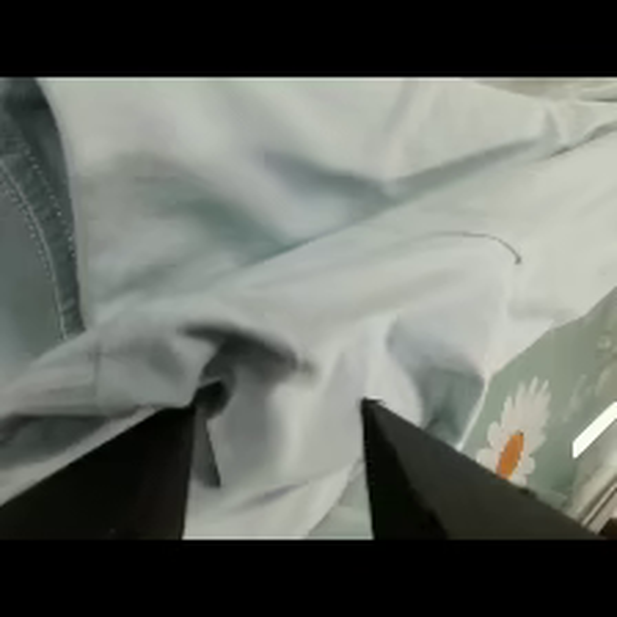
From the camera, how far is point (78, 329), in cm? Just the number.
17
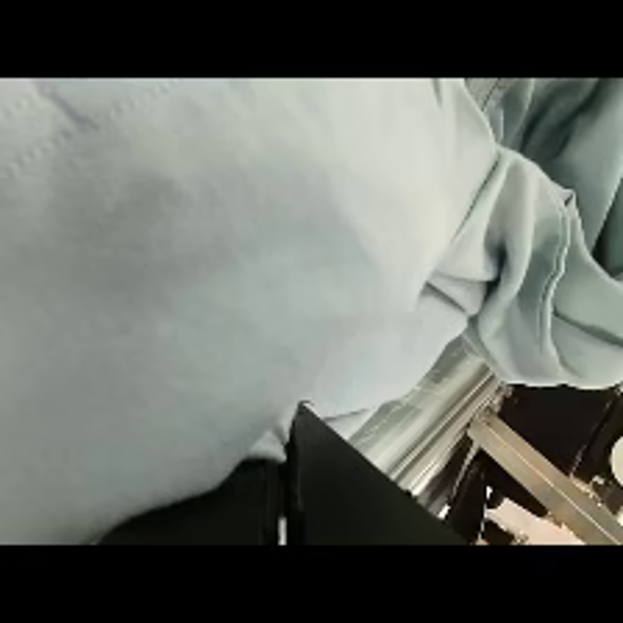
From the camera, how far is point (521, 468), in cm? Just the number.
48
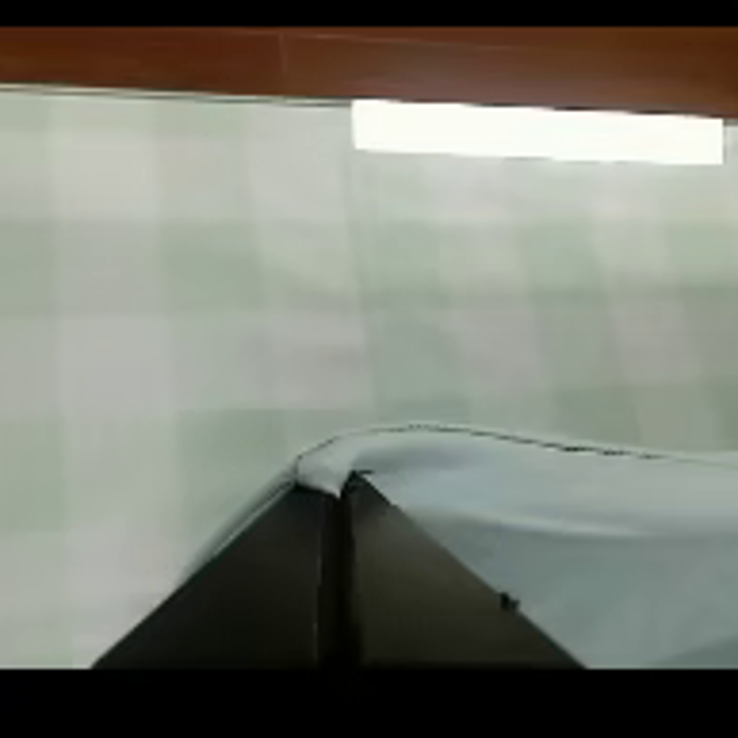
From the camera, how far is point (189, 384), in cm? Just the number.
33
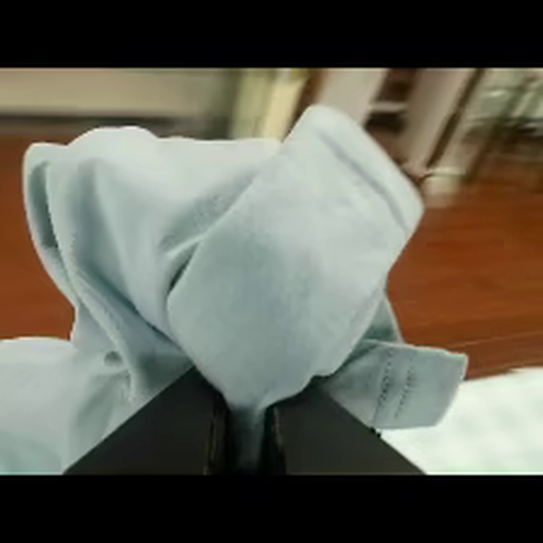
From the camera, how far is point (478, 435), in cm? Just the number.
86
